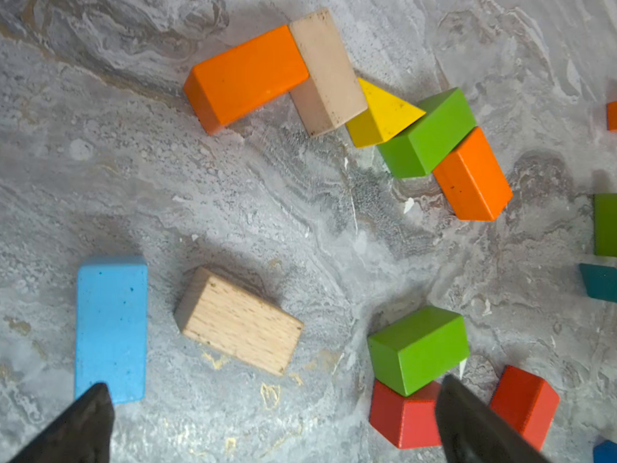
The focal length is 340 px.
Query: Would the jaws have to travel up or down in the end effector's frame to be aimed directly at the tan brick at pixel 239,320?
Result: Down
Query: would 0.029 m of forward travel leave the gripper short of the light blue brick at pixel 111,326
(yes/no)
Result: Yes
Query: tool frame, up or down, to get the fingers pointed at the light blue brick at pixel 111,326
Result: Down
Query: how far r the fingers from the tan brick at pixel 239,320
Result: 0.075 m
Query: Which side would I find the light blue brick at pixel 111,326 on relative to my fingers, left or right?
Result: Left
